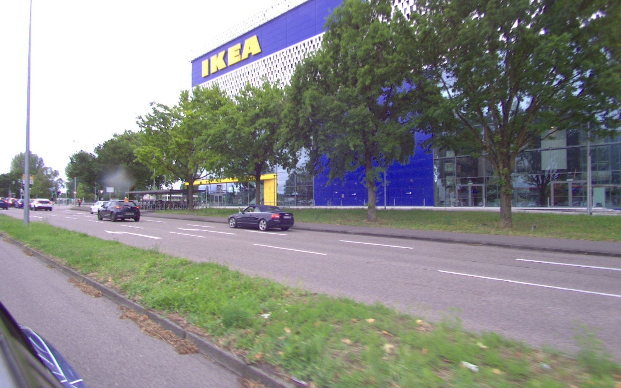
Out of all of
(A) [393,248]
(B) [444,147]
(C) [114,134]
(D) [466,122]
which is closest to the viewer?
(A) [393,248]

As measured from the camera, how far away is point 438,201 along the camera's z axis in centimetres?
3486

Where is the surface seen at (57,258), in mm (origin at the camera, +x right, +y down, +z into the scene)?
(-5623, 1448, 7297)

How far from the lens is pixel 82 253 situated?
24.5 feet

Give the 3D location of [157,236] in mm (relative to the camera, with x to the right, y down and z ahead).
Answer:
(-6204, 1763, 13491)

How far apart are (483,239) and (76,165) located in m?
54.8

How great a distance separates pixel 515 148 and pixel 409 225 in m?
7.22

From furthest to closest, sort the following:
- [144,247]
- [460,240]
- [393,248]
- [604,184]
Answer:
[604,184]
[460,240]
[393,248]
[144,247]

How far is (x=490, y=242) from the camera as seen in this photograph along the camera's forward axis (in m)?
12.7

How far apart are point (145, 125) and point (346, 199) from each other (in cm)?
2540

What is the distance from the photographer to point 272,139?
26371 millimetres

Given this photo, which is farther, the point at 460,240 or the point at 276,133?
the point at 276,133

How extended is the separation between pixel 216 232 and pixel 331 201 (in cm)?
2893

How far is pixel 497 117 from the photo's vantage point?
64.1ft

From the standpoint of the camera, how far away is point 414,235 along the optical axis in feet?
50.1

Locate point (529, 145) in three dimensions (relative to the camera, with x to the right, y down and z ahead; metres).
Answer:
(12.25, -2.56, 17.68)

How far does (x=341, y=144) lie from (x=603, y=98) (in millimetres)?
11468

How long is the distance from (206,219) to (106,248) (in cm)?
2047

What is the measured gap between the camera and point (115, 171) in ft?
164

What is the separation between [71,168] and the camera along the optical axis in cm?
5090

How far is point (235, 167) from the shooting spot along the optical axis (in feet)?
90.5

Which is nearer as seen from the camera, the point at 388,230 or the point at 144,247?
the point at 144,247

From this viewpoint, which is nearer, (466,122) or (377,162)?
(466,122)
